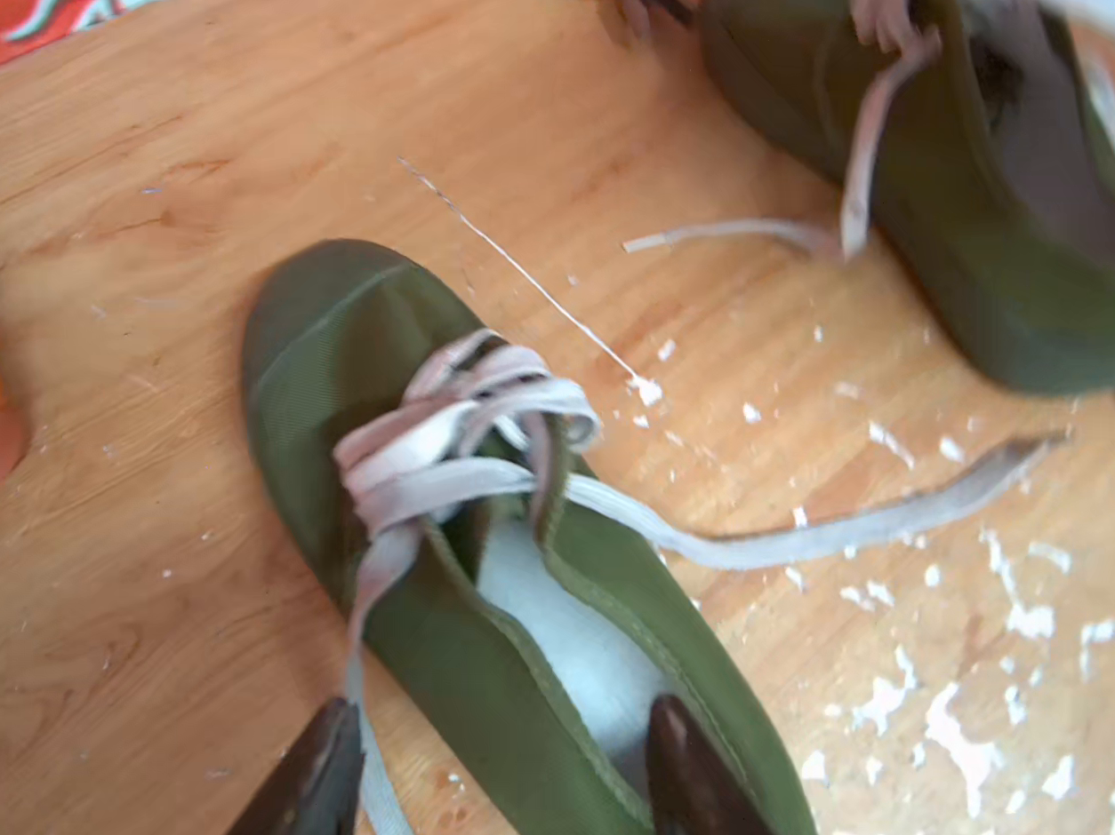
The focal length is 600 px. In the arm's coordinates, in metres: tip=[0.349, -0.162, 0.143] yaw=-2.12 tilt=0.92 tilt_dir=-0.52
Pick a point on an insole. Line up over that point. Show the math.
Insole: pixel (610, 680)
Going straight down, the gripper lands at: (511, 715)
Error right in the picture ≈ 0.029 m
Error up in the picture ≈ 0.008 m
Picture right, in the arm's axes = (cos(yaw), sin(yaw)) = (cos(-2.12), sin(-2.12)) = (-0.522, -0.853)
Picture up, in the arm's axes = (-sin(yaw), cos(yaw)) = (0.853, -0.522)
Move = error right × picture right + error up × picture up = 0.029 × (-0.522, -0.853) + 0.008 × (0.853, -0.522) = (-0.008, -0.029) m
Target = tip + move = (0.349, -0.162) + (-0.008, -0.029) = (0.341, -0.191) m
Length of the move = √((-0.008)² + (-0.029)²) = 0.030 m
Already lined up (within 0.02 m)? 0.030 ≥ 0.02, so no
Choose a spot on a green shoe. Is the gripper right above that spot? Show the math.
Green shoe: pixel (1067, 288)
Going straight down, the gripper lands at: (511, 715)
Error right in the picture ≈ 0.196 m
Error up in the picture ≈ 0.125 m
Picture right, in the arm's axes = (cos(yaw), sin(yaw)) = (cos(-2.12), sin(-2.12)) = (-0.522, -0.853)
Picture up, in the arm's axes = (-sin(yaw), cos(yaw)) = (0.853, -0.522)
Move = error right × picture right + error up × picture up = 0.196 × (-0.522, -0.853) + 0.125 × (0.853, -0.522) = (0.004, -0.232) m
Target = tip + move = (0.349, -0.162) + (0.004, -0.232) = (0.353, -0.394) m
Length of the move = √(0.004² + (-0.232)²) = 0.232 m
Lined up (within 0.02 m)? 0.232 ≥ 0.02, so no
